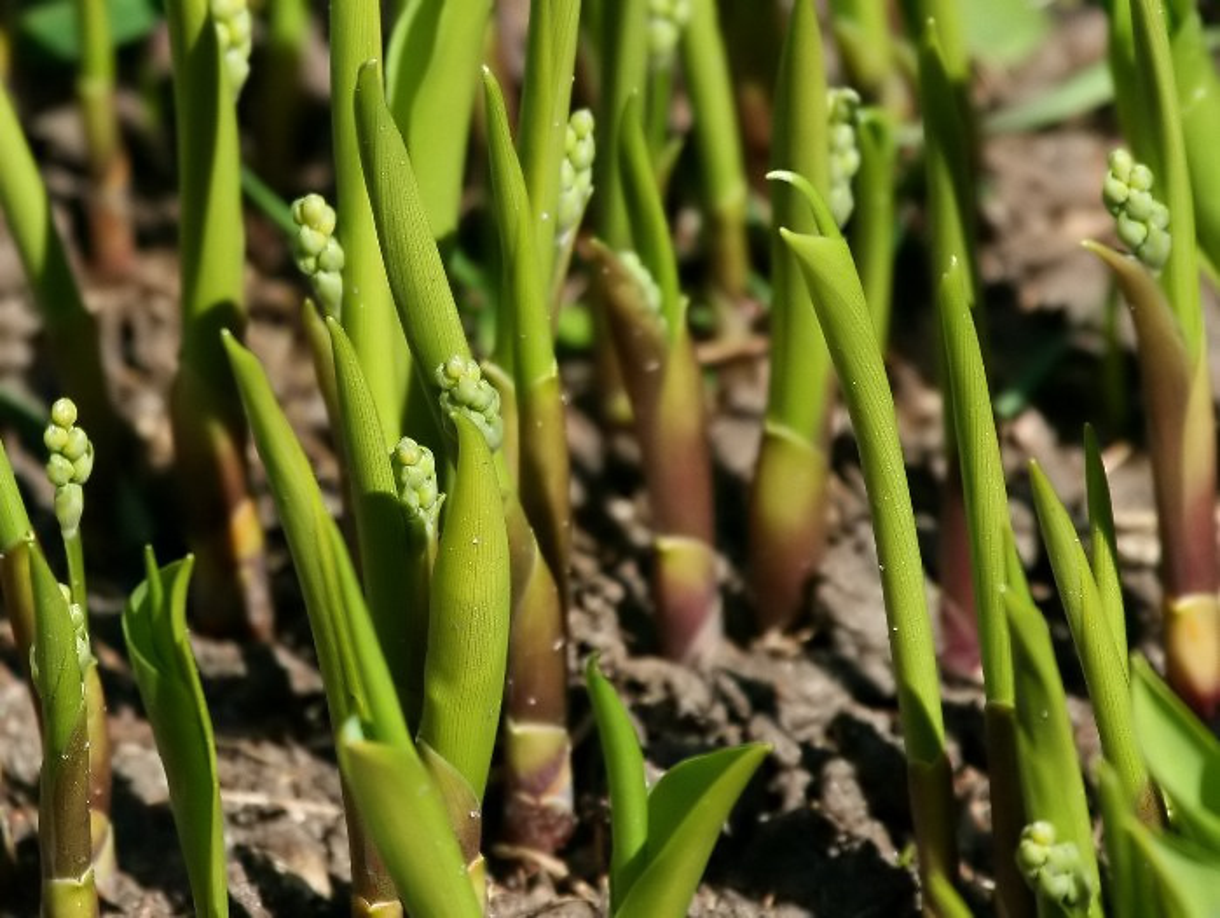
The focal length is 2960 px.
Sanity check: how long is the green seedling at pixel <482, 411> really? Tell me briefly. 12 cm, roughly.
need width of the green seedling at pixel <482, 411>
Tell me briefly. I'd put it at 1 cm.
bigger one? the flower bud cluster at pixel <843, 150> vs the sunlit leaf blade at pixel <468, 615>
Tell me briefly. The sunlit leaf blade is physically larger.
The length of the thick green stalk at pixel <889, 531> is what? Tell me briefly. 11 cm.
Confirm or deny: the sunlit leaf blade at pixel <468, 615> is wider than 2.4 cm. No
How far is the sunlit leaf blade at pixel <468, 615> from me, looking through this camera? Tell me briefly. I'd estimate 45 cm.
